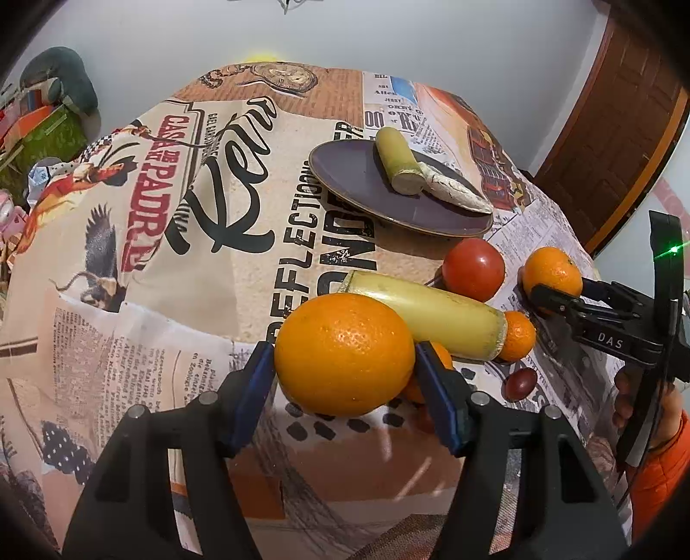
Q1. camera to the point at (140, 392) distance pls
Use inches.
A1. I'd say 3.8 in.

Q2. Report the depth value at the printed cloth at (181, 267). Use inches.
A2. About 5.9 in from the camera.

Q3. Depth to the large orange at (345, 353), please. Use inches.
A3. 3.7 in.

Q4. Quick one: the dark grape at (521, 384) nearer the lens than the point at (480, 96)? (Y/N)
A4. Y.

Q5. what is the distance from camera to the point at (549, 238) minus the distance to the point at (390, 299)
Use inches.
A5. By about 5.2 in.

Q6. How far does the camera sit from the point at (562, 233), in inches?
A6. The point at (562, 233) sits about 11.6 in away.

